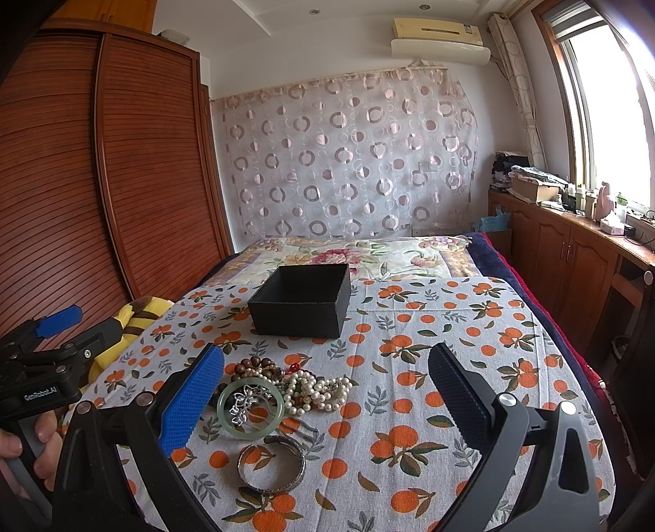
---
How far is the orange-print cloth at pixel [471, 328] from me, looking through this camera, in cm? around 31 cm
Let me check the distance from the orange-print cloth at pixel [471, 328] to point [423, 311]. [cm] around 8 cm
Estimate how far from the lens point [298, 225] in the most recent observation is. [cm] around 233 cm
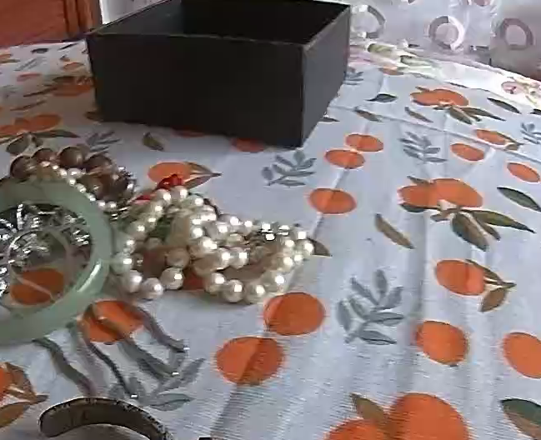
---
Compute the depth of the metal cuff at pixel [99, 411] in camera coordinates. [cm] around 13 cm
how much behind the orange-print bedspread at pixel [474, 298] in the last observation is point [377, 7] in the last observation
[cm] around 182 cm
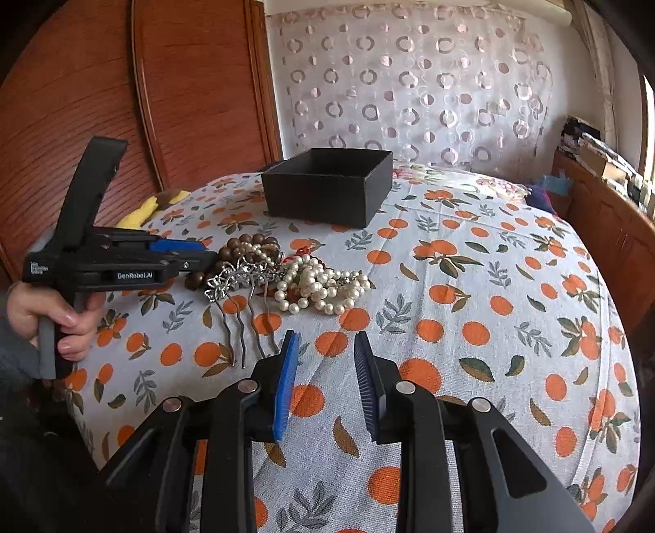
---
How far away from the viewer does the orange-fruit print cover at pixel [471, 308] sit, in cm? around 17 cm
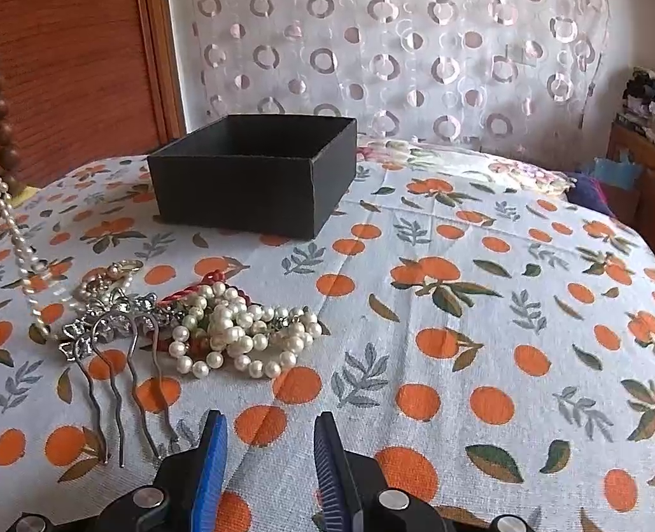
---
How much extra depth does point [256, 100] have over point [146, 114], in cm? around 92 cm
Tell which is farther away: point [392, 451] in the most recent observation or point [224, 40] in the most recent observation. point [224, 40] in the most recent observation
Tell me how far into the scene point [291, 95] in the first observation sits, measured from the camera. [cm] around 181 cm
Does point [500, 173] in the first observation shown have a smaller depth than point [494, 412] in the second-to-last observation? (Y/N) N
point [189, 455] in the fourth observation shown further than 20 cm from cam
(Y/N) N
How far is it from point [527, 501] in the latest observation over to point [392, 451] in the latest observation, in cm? around 6 cm
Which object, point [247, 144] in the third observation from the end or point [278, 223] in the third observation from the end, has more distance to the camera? point [247, 144] in the third observation from the end
